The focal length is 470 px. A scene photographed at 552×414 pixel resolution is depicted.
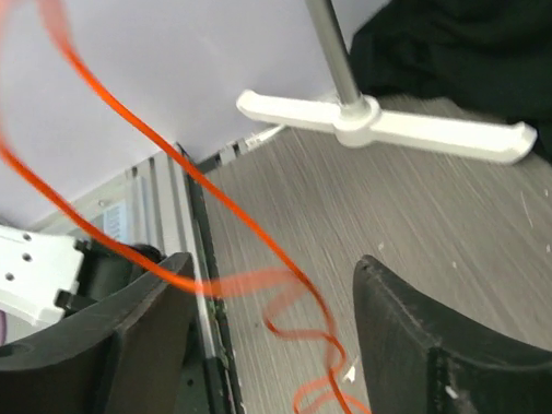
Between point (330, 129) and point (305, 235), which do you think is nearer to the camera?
point (305, 235)

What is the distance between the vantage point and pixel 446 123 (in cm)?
47.1

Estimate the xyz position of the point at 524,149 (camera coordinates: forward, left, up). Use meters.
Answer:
(0.415, -0.220, 0.051)

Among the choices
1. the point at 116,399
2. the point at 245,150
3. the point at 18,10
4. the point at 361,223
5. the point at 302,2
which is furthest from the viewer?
the point at 245,150

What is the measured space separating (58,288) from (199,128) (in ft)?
1.24

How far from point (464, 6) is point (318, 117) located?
0.647 feet

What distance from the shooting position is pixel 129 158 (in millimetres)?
690

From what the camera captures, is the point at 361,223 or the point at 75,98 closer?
the point at 361,223

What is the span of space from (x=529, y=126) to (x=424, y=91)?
0.14 meters

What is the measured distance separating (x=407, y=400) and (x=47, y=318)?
0.33m

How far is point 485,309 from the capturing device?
37.0cm

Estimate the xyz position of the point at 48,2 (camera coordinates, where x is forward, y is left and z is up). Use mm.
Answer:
(521, 251, 226)

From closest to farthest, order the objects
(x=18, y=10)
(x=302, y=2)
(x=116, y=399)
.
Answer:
1. (x=116, y=399)
2. (x=18, y=10)
3. (x=302, y=2)

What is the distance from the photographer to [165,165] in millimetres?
671

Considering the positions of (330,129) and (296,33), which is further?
(296,33)

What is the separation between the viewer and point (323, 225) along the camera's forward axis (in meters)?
0.49

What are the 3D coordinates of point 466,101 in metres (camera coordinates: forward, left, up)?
(0.483, -0.196, 0.109)

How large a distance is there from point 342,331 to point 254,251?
14.1 cm

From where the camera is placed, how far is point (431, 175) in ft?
1.53

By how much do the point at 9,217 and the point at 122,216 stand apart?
20.5 centimetres

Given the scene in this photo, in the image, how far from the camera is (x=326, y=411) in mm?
378

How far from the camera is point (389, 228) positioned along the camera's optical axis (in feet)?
1.49

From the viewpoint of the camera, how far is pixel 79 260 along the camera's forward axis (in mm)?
368
